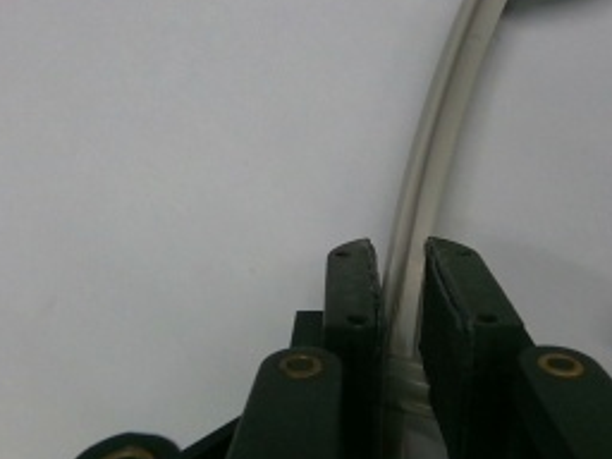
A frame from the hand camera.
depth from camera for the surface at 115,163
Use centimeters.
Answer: 14.4
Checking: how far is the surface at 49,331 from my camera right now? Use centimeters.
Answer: 13.3
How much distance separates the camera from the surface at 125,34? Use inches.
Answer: 6.2
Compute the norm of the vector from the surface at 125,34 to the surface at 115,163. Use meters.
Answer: 0.041
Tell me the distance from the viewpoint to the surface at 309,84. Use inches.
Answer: 5.4
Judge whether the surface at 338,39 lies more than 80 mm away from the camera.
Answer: Yes
